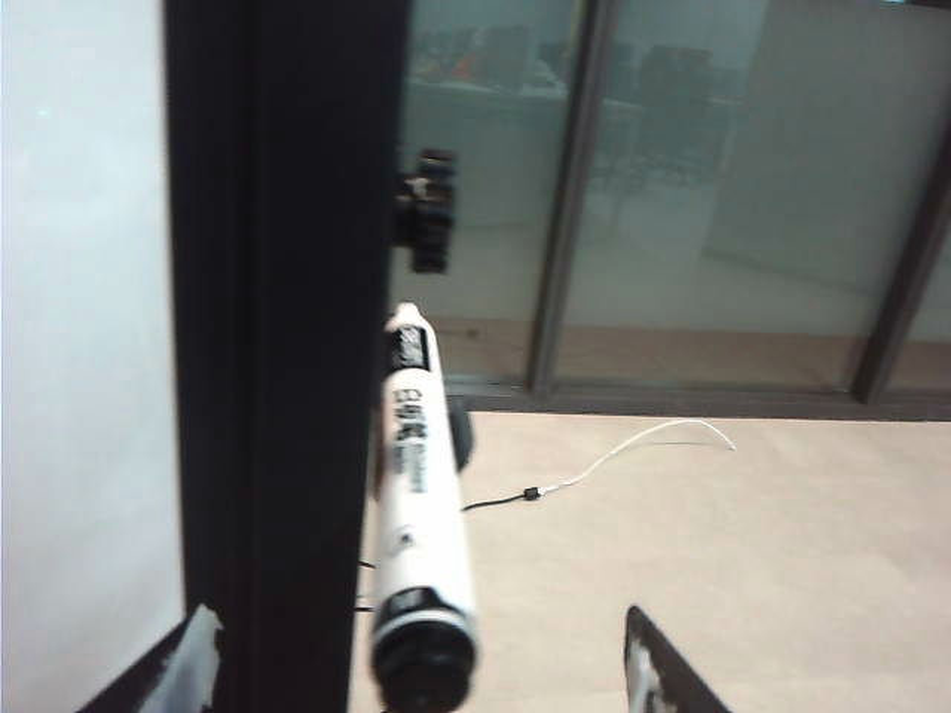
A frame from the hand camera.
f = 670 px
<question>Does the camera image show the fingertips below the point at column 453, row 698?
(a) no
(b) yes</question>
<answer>(a)</answer>
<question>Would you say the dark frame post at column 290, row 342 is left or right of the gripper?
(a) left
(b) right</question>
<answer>(a)</answer>
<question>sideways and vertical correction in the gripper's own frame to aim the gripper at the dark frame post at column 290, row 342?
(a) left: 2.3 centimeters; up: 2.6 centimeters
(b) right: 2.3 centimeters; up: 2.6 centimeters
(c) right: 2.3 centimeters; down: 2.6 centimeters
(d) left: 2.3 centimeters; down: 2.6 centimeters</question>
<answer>(a)</answer>
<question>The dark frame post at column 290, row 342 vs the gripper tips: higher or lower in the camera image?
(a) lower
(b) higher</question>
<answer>(b)</answer>
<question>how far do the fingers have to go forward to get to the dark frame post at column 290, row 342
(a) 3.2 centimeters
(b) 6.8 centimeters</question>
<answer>(a)</answer>
